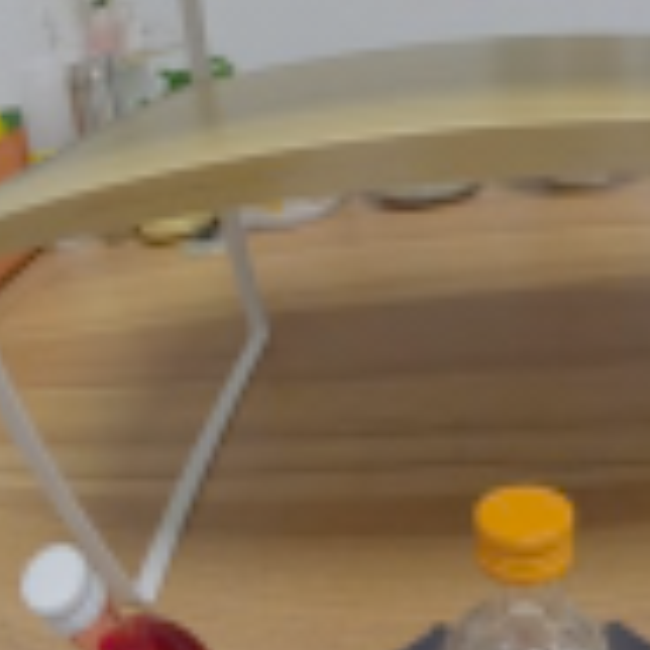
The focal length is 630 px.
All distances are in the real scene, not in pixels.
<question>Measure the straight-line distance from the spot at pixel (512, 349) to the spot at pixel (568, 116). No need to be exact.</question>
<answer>23 cm</answer>
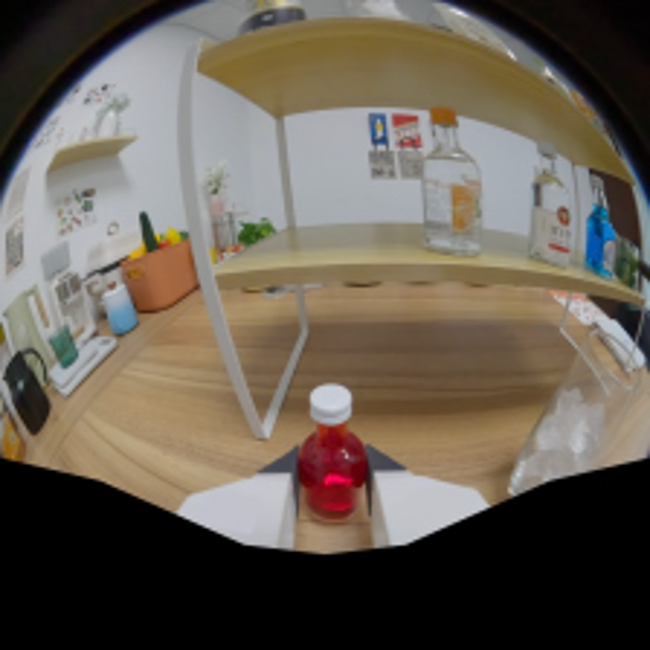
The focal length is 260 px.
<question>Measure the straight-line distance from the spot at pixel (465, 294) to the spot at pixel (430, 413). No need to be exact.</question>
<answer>35 cm</answer>
